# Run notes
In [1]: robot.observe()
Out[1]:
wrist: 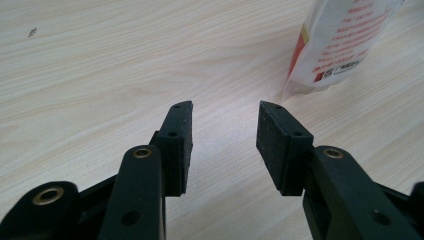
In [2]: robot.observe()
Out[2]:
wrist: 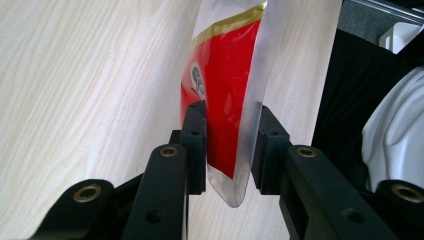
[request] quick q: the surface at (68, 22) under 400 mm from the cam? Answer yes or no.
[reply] Yes.
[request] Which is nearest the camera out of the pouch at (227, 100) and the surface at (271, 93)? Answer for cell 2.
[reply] pouch at (227, 100)
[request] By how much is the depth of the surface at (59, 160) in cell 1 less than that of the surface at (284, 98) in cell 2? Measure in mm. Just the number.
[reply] 119
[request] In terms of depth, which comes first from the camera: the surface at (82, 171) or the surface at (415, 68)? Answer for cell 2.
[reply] surface at (82, 171)
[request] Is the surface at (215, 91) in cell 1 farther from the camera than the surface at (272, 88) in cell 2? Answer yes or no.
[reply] No.
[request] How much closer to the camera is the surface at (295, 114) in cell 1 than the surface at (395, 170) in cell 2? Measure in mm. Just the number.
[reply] 84
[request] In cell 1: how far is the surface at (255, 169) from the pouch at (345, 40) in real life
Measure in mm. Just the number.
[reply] 102
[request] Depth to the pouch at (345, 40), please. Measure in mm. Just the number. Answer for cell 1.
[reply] 137
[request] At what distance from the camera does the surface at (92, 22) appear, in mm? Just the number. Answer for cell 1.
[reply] 239
